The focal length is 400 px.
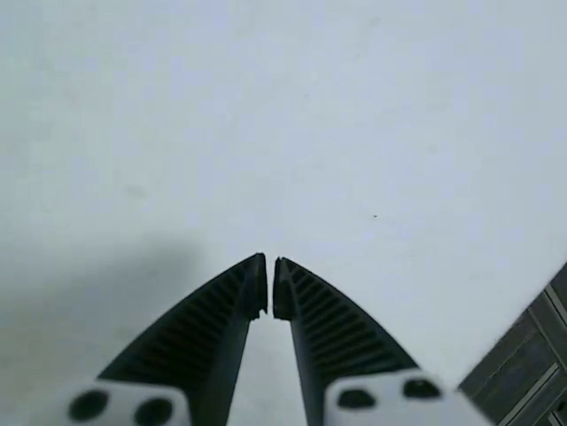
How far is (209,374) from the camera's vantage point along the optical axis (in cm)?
8.2

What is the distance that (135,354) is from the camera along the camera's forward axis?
86 mm

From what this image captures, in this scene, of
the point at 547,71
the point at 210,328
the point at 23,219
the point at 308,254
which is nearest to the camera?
the point at 210,328

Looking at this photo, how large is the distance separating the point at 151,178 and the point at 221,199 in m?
0.027

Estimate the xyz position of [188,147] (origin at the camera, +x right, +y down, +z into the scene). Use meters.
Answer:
(-0.041, -0.025, 0.154)

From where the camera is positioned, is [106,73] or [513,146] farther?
[513,146]

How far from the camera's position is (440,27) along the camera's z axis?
181 mm

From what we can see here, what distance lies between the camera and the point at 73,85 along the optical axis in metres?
0.142

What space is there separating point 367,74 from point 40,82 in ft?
0.411

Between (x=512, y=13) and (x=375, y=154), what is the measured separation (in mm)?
99

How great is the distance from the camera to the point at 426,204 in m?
0.183

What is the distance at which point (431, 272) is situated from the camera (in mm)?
186

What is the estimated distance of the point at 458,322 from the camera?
7.52 inches

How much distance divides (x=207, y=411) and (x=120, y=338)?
0.089m

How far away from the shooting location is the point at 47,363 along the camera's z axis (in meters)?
0.144

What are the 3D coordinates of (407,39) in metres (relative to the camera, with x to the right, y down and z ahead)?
(0.050, -0.077, 0.177)

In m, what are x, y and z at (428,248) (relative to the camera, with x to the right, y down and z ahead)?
(0.062, 0.016, 0.184)

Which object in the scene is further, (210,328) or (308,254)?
(308,254)

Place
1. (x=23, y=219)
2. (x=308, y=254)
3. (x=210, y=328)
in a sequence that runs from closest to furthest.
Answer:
(x=210, y=328)
(x=23, y=219)
(x=308, y=254)

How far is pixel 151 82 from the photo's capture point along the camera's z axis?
14.9 cm

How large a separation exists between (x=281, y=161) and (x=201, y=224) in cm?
4.1

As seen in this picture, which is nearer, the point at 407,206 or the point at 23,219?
the point at 23,219

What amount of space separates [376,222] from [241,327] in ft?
0.302
